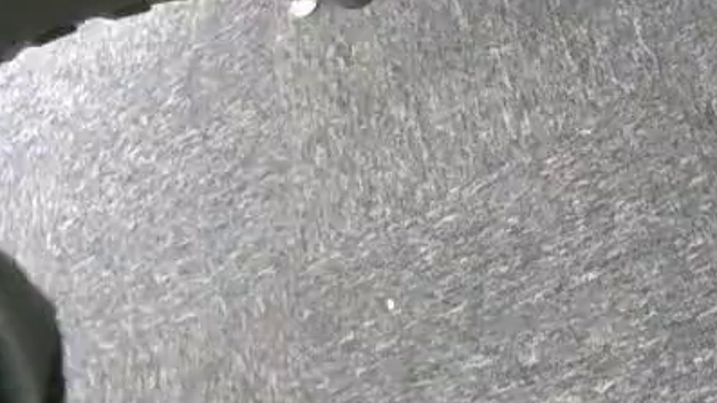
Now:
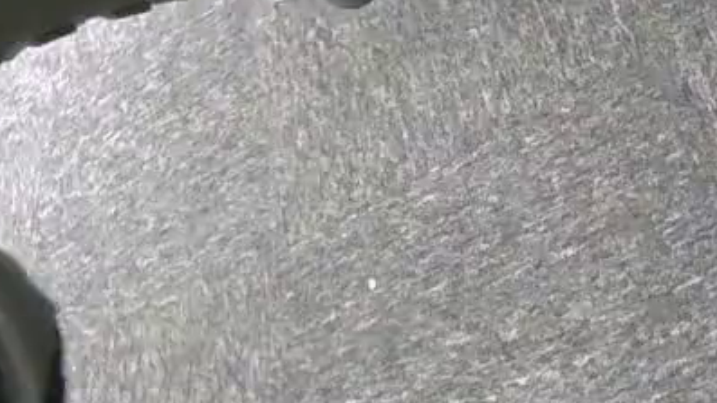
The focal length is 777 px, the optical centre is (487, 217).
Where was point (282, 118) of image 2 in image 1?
[301, 135]
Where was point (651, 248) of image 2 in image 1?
[673, 274]
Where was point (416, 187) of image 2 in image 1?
[435, 207]
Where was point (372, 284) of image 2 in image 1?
[391, 305]
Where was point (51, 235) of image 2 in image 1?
[71, 249]
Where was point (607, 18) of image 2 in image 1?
[630, 40]
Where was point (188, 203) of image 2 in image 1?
[207, 219]
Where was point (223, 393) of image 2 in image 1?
out of view
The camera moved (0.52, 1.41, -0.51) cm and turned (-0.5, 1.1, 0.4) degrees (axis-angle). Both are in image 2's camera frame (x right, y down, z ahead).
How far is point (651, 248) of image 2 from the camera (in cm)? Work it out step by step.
Match in image 1: (673, 274)
Lens distortion: small
With the camera's turn undone = (673, 274) rotated by (0.5, -1.1, -0.4) degrees = (658, 266)
Shift in y = 266 - 248 = 18 px
Pixels from centre = 266 - 217 = 49 px
Depth = (focal length * move down - pixels from centre * move ahead) / shift = (777 * 1.41 - 49 * (-0.51)) / 18 = (1095.57 - (-24.99)) / 18 = 1120.56 / 18 = 62.3 cm
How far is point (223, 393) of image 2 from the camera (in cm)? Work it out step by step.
Match in image 1: out of view, so can't triangulate
Depth by eye ~ 80.3 cm
